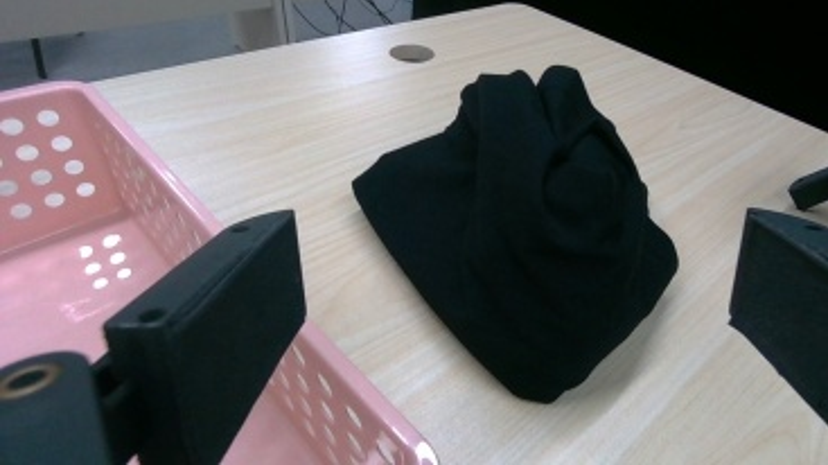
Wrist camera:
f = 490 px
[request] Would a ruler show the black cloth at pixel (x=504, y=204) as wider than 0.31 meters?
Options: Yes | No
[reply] No
